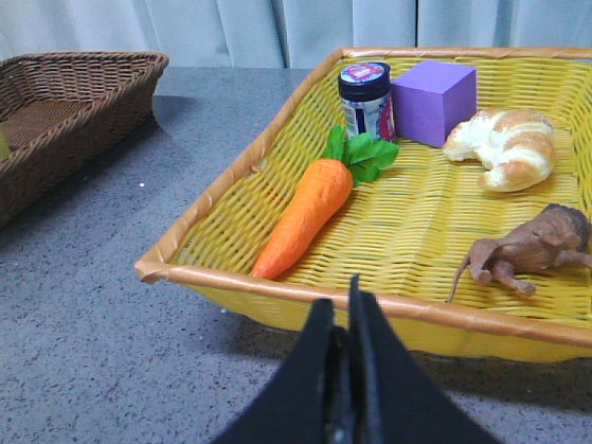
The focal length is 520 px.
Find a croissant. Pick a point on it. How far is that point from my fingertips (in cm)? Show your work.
Where the fingertips would meet: pixel (349, 336), depth ≈ 11.7 cm
Croissant: pixel (512, 141), depth ≈ 43.2 cm
Ahead = object depth - fingertip depth = 43.2 - 11.7 = 31.5 cm
Right of the fingertips ≈ 14.3 cm
Down from the fingertips ≈ -7.5 cm
Distance = √(ahead² + right² + down²) = √(31.5² + 14.3² + (-7.5)²) = 35.4 cm
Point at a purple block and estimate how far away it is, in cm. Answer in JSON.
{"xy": [434, 94], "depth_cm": 47.9}
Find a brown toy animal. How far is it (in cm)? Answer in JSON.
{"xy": [554, 240], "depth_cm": 33.2}
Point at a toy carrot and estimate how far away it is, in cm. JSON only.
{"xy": [356, 160], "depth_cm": 46.4}
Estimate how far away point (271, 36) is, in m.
0.750
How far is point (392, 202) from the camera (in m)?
0.445
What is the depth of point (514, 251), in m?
0.339
